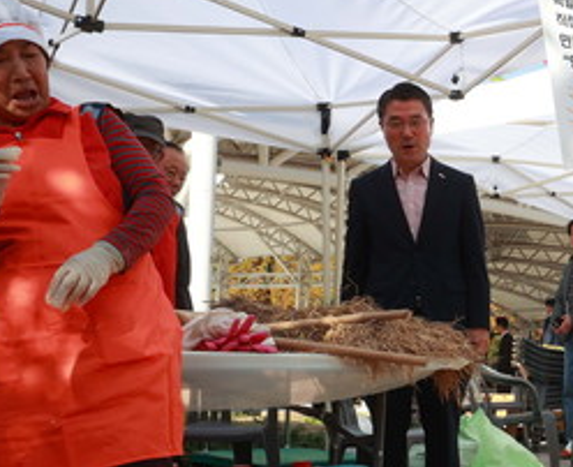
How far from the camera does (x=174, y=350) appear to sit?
7.86 ft

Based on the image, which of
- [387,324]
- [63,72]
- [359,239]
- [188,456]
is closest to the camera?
[387,324]

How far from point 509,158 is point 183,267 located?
7846 mm

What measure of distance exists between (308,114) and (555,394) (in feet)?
11.6

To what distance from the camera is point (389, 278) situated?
4.21 m

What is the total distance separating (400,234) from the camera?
422 cm

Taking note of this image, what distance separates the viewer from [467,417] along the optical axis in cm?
652

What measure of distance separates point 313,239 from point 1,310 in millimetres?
19001

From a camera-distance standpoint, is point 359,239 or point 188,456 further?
point 188,456

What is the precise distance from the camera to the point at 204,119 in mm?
8809

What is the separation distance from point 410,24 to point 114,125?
17.5ft

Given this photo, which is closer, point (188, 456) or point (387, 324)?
point (387, 324)

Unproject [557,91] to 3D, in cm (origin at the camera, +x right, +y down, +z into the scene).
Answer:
(143, -74, 515)

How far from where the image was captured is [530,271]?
107 feet

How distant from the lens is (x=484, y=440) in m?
6.29

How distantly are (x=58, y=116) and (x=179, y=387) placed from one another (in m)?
0.71

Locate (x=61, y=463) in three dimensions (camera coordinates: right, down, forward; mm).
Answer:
(-504, 520, 2246)

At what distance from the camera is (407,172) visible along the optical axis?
14.1 feet

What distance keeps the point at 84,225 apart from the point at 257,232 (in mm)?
18802

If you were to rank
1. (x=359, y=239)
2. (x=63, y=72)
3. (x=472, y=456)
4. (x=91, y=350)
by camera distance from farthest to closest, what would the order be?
(x=63, y=72), (x=472, y=456), (x=359, y=239), (x=91, y=350)

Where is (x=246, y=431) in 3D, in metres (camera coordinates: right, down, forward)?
(-0.19, 0.91, 4.52)

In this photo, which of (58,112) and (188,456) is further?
(188,456)

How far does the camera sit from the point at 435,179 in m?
4.27
